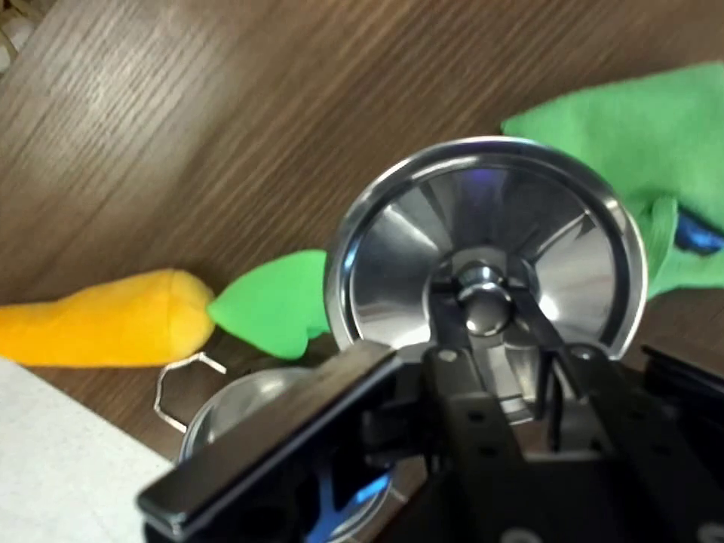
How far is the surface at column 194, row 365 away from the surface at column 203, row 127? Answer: 0.113 m.
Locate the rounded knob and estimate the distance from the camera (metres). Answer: column 486, row 311, 0.151 m
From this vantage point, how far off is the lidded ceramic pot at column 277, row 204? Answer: Not in the image.
